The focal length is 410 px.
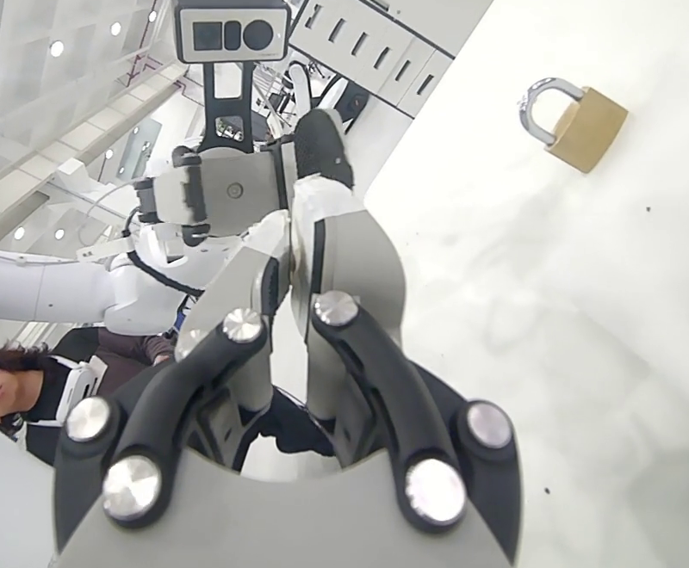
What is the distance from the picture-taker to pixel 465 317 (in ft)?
1.090

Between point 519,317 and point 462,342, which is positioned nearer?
point 519,317

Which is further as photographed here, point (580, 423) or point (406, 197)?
point (406, 197)

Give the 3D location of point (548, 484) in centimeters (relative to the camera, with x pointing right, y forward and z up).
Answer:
(10.0, 23.2, -9.7)

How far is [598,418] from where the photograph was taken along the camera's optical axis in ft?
0.726

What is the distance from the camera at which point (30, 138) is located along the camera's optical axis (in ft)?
13.618

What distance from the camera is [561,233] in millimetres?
278

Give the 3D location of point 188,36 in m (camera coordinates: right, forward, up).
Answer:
(-0.081, 0.194, 0.133)

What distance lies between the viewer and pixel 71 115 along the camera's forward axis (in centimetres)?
464.6

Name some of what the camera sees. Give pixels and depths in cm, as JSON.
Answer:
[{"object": "brass padlock", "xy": [585, 126], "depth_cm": 26.0}]

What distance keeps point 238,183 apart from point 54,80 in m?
5.649

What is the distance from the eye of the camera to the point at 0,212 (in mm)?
3882

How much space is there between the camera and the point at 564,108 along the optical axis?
310mm

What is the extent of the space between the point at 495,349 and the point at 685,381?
0.362 feet

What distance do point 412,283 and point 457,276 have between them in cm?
6.5

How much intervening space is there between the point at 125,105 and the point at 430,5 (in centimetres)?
505.8

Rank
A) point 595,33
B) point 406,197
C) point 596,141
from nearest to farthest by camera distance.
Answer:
point 596,141 → point 595,33 → point 406,197

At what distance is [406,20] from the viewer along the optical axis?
80.92 inches
